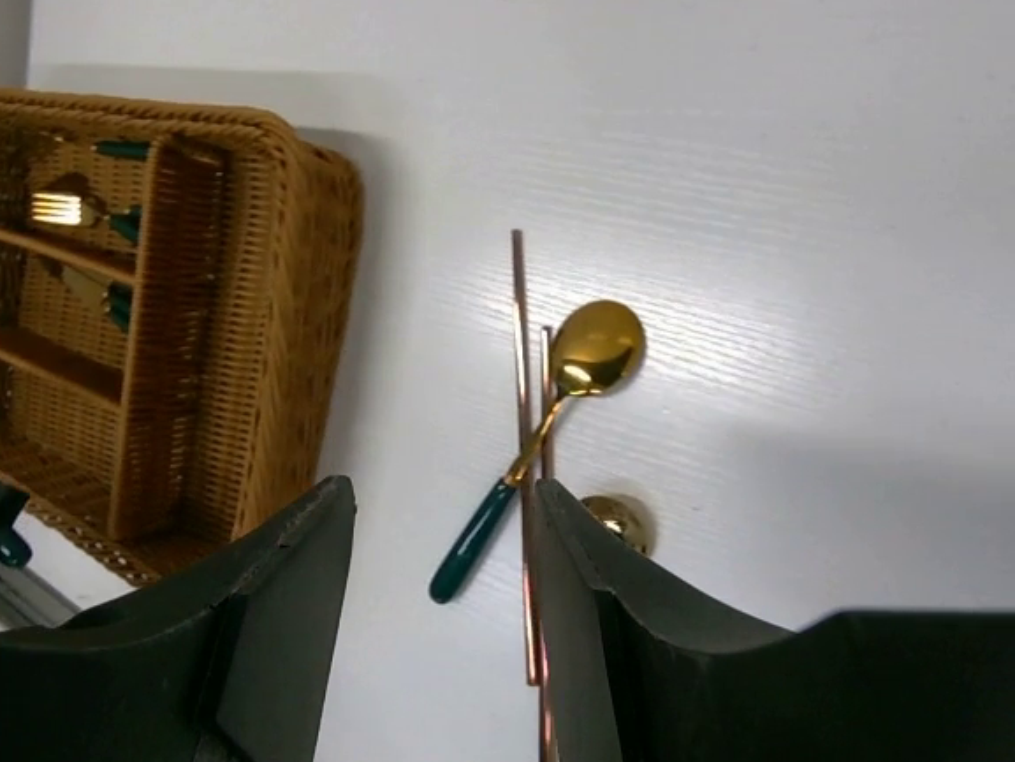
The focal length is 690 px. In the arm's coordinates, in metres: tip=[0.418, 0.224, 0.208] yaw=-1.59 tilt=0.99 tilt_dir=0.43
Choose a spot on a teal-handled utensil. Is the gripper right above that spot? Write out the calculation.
Teal-handled utensil: pixel (13, 549)
Where the gripper would land: (690, 440)
Error right in the image ~ -0.331 m
Error up in the image ~ -0.067 m
Image right, in the arm's axes = (cos(yaw), sin(yaw)) = (cos(-1.59), sin(-1.59)) = (-0.019, -1.000)
Image up, in the arm's axes = (-sin(yaw), cos(yaw)) = (1.000, -0.019)
Move = error right * image right + error up * image up = -0.331 * (-0.019, -1.000) + (-0.067) * (1.000, -0.019) = (-0.061, 0.332) m
New position = tip + move = (0.418, 0.224) + (-0.061, 0.332) = (0.357, 0.556) m
Length of the move = sqrt((-0.061)**2 + 0.332**2) = 0.338 m
Lined up (within 0.02 m)? 0.338 >= 0.02, so no
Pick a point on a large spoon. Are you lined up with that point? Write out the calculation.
Large spoon: pixel (598, 345)
Where the gripper would land: (690, 440)
Error right in the image ~ -0.041 m
Error up in the image ~ 0.042 m
Image right, in the arm's axes = (cos(yaw), sin(yaw)) = (cos(-1.59), sin(-1.59)) = (-0.019, -1.000)
Image up, in the arm's axes = (-sin(yaw), cos(yaw)) = (1.000, -0.019)
Move = error right * image right + error up * image up = -0.041 * (-0.019, -1.000) + 0.042 * (1.000, -0.019) = (0.043, 0.040) m
New position = tip + move = (0.418, 0.224) + (0.043, 0.040) = (0.461, 0.264) m
Length of the move = sqrt(0.043**2 + 0.040**2) = 0.059 m
Lined up (within 0.02 m)? 0.059 >= 0.02, so no
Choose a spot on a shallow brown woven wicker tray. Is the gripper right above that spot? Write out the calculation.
Shallow brown woven wicker tray: pixel (157, 439)
Where the gripper would land: (690, 440)
Error right in the image ~ -0.337 m
Error up in the image ~ -0.011 m
Image right, in the arm's axes = (cos(yaw), sin(yaw)) = (cos(-1.59), sin(-1.59)) = (-0.019, -1.000)
Image up, in the arm's axes = (-sin(yaw), cos(yaw)) = (1.000, -0.019)
Move = error right * image right + error up * image up = -0.337 * (-0.019, -1.000) + (-0.011) * (1.000, -0.019) = (-0.005, 0.337) m
New position = tip + move = (0.418, 0.224) + (-0.005, 0.337) = (0.413, 0.561) m
Length of the move = sqrt((-0.005)**2 + 0.337**2) = 0.337 m
Lined up (within 0.02 m)? 0.337 >= 0.02, so no
